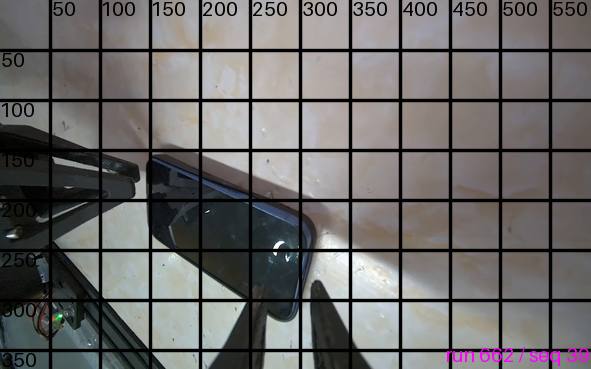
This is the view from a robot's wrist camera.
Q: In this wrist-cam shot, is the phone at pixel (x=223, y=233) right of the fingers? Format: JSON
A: {"estimate": false}
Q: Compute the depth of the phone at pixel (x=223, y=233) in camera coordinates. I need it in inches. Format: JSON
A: {"estimate_in": 6}
